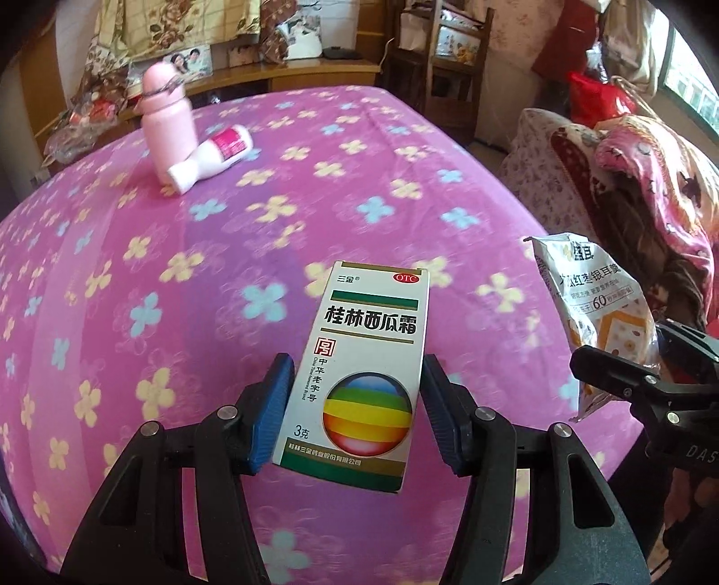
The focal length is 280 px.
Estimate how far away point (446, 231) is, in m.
0.268
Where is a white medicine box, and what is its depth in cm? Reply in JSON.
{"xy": [364, 360], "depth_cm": 10.9}
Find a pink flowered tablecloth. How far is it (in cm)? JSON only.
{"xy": [225, 270], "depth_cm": 21.9}
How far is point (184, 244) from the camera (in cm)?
23.3
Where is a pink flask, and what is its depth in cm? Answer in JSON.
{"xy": [166, 117], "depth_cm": 21.6}
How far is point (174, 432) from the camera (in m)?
0.068
